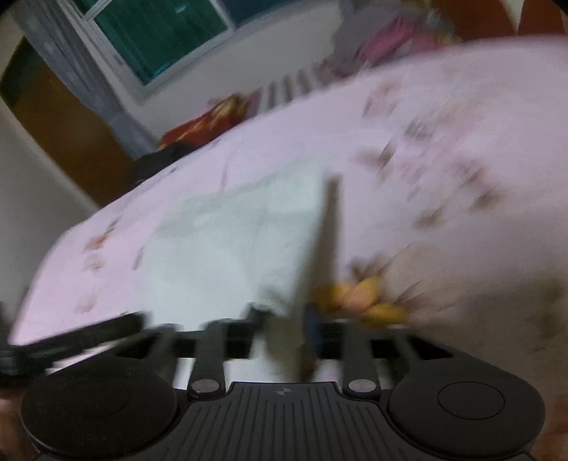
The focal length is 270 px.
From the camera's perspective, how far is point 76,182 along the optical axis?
1992 mm

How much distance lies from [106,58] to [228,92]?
1034 mm

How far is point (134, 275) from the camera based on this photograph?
31.9 cm

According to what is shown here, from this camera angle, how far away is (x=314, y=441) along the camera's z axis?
0.126ft

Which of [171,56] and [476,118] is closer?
[476,118]

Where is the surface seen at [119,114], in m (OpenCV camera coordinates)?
(-1.215, -0.881, 1.562)

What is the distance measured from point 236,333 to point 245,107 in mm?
1514

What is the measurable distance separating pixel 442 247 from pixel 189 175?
0.398 m

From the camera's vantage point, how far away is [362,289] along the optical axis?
0.178 m

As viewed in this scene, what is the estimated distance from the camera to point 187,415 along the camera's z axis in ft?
0.142

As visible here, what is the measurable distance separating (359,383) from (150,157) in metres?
1.333

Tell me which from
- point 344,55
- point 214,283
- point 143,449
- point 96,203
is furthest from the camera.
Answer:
point 96,203

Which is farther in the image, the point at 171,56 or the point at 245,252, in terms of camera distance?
the point at 171,56

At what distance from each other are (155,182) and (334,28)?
1.581m

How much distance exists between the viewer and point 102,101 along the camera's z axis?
142.4cm

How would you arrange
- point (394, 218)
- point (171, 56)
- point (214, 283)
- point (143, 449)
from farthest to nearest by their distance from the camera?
point (171, 56), point (394, 218), point (214, 283), point (143, 449)

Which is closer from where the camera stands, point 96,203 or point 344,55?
point 344,55

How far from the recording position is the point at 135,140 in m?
1.696

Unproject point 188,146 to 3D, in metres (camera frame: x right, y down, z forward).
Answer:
(-0.430, -0.384, 1.113)

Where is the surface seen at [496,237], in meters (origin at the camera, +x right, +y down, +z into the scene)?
(0.153, 0.002, 0.146)

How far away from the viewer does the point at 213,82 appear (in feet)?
5.245

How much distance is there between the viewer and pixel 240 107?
1.301 m

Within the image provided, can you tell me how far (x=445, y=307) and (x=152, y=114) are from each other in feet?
6.967
